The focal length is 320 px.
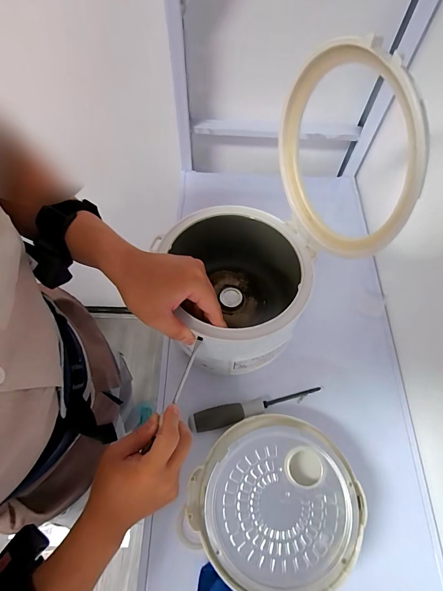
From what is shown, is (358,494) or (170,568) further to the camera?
(170,568)

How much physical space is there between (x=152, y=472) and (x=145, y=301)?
17.5cm

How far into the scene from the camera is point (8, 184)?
394mm

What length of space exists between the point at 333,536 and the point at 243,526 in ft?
0.37

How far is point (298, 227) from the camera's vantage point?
43.6 centimetres

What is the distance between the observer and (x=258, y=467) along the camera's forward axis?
0.41m

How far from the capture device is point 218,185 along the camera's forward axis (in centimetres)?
77.3

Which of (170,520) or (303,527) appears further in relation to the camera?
(170,520)

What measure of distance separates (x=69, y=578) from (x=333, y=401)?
40.1 cm

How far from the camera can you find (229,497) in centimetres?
39.3

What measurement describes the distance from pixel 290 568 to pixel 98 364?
0.40 metres

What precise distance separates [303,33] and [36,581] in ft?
2.57

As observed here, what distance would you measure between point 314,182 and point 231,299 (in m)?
0.47

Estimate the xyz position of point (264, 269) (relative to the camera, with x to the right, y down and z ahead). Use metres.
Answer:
(0.071, -0.043, 0.530)

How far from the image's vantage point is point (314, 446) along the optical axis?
408mm

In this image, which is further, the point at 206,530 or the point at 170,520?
the point at 170,520

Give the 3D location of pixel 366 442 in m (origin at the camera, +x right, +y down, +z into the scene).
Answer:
(0.226, 0.228, 0.483)

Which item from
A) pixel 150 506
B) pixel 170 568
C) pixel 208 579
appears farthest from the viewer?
pixel 170 568

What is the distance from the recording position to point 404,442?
0.48 meters

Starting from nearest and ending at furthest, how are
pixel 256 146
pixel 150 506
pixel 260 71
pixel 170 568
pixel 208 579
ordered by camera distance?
1. pixel 150 506
2. pixel 208 579
3. pixel 170 568
4. pixel 260 71
5. pixel 256 146

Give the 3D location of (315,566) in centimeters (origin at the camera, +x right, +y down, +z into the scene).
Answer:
(11.2, 32.4, 36.6)

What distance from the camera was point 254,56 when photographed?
576 millimetres

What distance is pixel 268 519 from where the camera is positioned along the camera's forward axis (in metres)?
0.38
